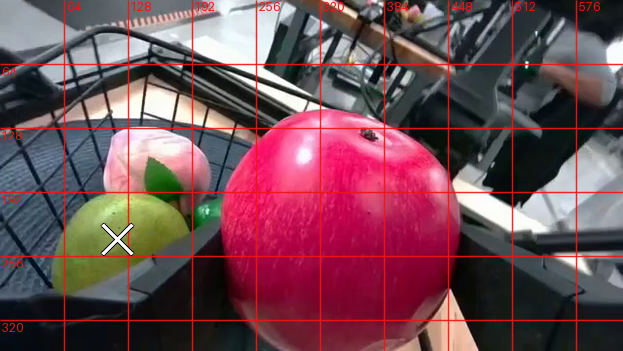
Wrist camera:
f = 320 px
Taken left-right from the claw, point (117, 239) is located 12.2 cm left.
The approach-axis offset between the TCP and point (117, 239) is 5.8 cm.
